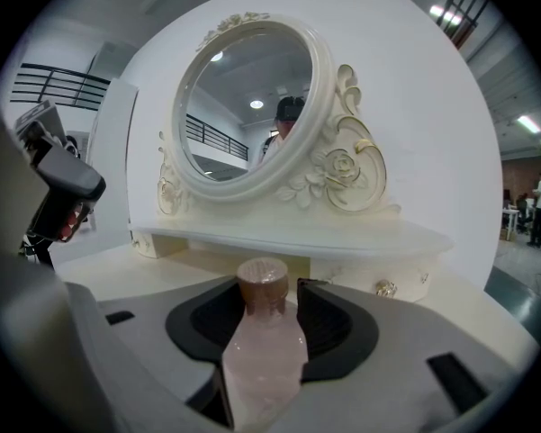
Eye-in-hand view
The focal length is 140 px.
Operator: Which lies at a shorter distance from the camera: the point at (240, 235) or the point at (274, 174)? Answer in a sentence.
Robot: That would be the point at (240, 235).
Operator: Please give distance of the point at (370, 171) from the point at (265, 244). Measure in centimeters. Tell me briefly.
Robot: ~21.8 centimeters
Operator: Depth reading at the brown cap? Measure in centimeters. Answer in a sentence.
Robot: It's 8.2 centimeters away.
